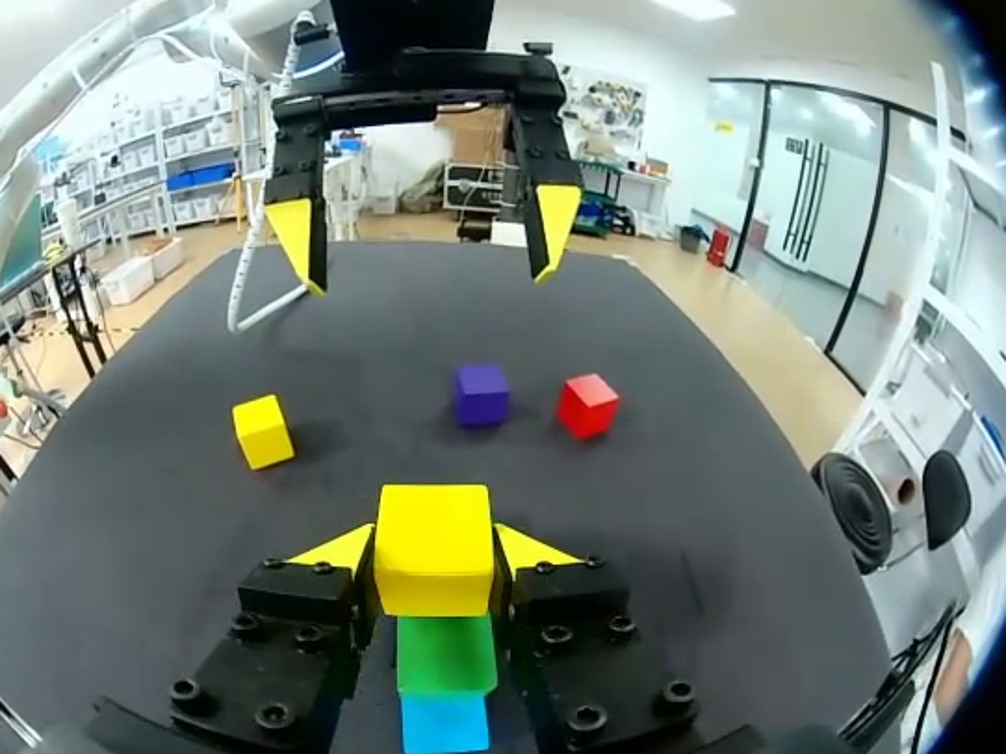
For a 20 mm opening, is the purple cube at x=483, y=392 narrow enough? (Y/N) N
